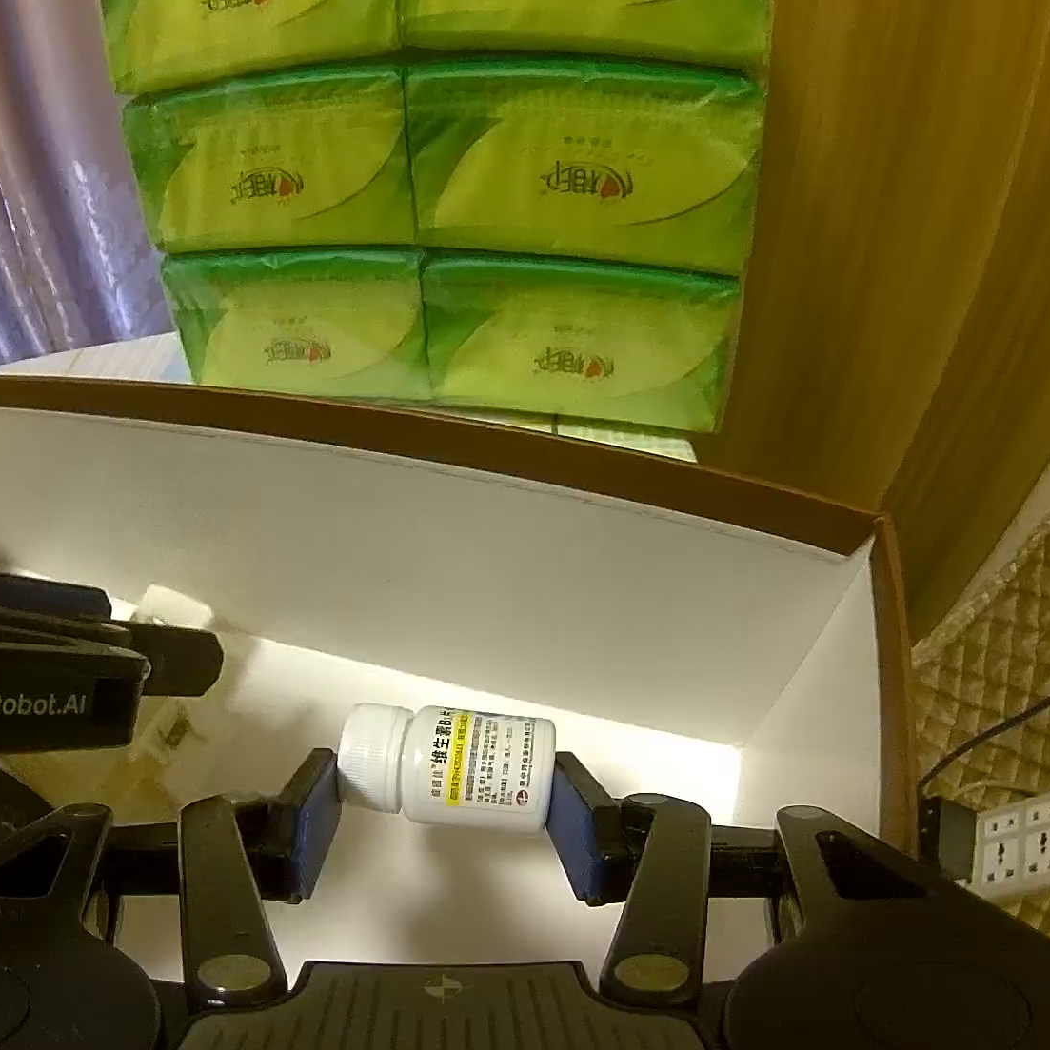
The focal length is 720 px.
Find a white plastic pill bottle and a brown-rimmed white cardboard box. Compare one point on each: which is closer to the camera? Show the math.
White plastic pill bottle: at (435, 764), depth ≈ 12.3 cm
Brown-rimmed white cardboard box: at (705, 631), depth ≈ 17.4 cm
Comparison: 12.3 < 17.4
Closer to the camera: white plastic pill bottle
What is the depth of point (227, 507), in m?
0.20
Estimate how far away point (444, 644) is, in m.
0.22
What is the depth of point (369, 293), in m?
0.29
